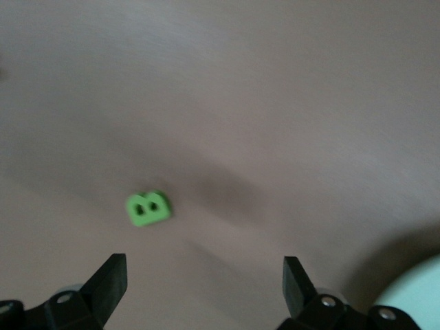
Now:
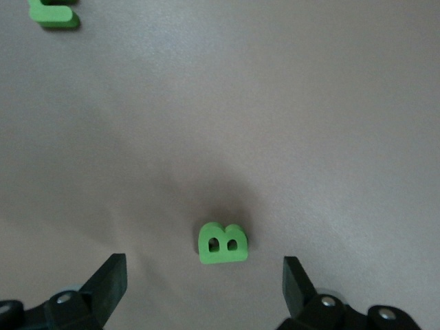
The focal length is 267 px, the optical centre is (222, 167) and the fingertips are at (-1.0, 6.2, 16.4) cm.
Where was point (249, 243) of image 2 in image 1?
[168, 202]
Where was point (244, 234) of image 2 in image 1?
[161, 196]
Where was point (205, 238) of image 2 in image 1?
[131, 206]
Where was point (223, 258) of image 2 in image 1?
[151, 219]
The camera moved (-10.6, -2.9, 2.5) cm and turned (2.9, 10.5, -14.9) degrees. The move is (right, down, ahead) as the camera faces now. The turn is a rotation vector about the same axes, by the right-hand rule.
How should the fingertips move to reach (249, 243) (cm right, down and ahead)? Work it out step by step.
Same point in image 1: (168, 202)
Lens distortion: small
Without the rotation = (168, 202) rotated by (-2.9, -10.5, 14.9) degrees = (105, 195)
Parallax in x = 105 − 249 = -144 px
Pixels from centre = 105 − 222 = -117 px
Depth = (focal length × move right − pixels from centre × move ahead) ÷ parallax = (267 × (-10.6) − (-117) × 2.5) ÷ (-144) = (-2830.2 − (-292.5)) ÷ (-144) = -2537.7 ÷ (-144) = 17.6 cm
Right of the camera = (x − centre x) × depth ÷ focal length = (249 − 222) × 17.6 ÷ 267 = 1.8 cm
Down from the camera = (y − centre y) × depth ÷ focal length = (243 − 167) × 17.6 ÷ 267 = 5.0 cm
Offset = (right, down, depth) − fingertips = (1.8, 5.0, 17.6) − (-1.0, 6.2, 16.4) = (2.8, -1.2, 1.2) cm
Between the fingers? maybe
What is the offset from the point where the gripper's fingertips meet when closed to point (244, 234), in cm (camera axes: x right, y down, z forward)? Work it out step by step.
Same point in image 1: (161, 196)
Lens distortion: small
Without the rotation = (161, 196) rotated by (-2.9, -10.5, 14.9) degrees = (99, 187)
Parallax in x = 99 − 244 = -145 px
Pixels from centre = 99 − 222 = -123 px
Depth = (focal length × move right − pixels from centre × move ahead) ÷ parallax = (267 × (-10.6) − (-123) × 2.5) ÷ (-145) = (-2830.2 − (-307.5)) ÷ (-145) = -2522.7 ÷ (-145) = 17.4 cm
Right of the camera = (x − centre x) × depth ÷ focal length = (244 − 222) × 17.4 ÷ 267 = 1.4 cm
Down from the camera = (y − centre y) × depth ÷ focal length = (234 − 167) × 17.4 ÷ 267 = 4.4 cm
Offset = (right, down, depth) − fingertips = (1.4, 4.4, 17.4) − (-1.0, 6.2, 16.4) = (2.4, -1.8, 1.0) cm
Between the fingers? maybe
